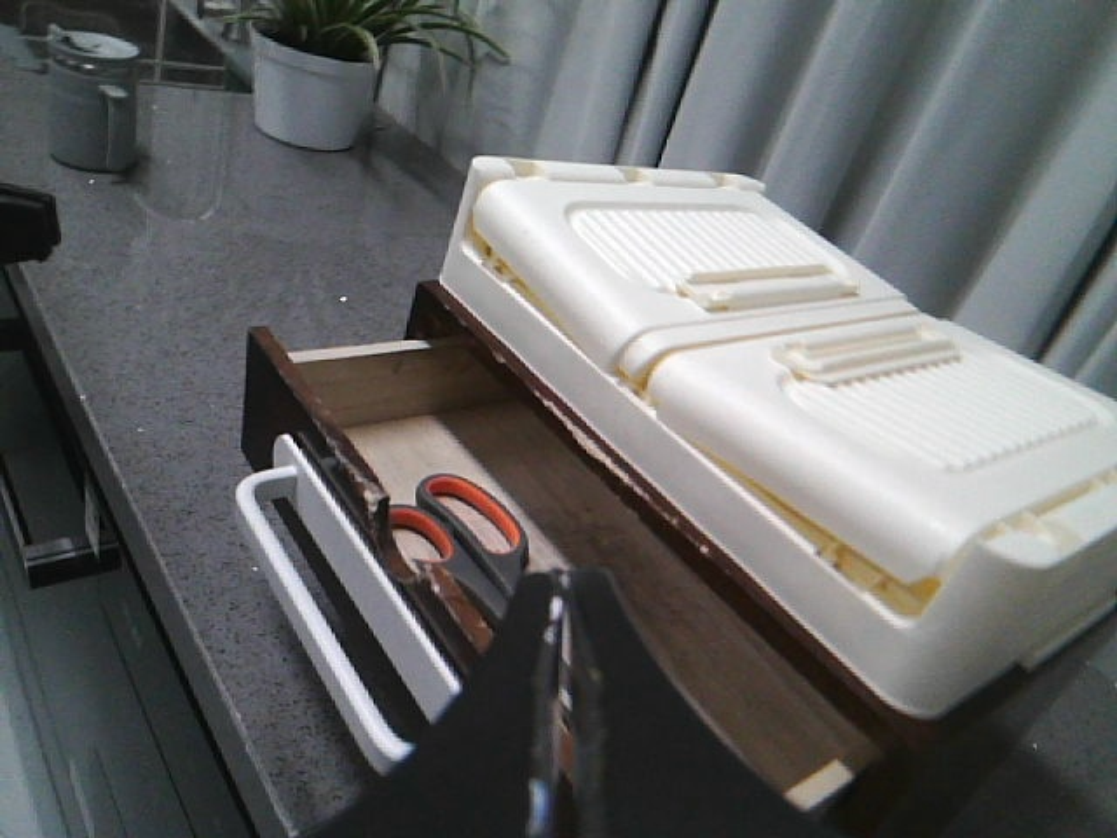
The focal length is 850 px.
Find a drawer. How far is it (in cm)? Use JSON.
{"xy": [386, 414], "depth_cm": 49.7}
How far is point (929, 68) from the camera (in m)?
0.789
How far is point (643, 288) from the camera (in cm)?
41.7
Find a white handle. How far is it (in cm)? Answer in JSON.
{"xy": [431, 681], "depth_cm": 31.3}
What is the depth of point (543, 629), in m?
0.094
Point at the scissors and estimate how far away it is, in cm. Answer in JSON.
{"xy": [456, 515], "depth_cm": 43.2}
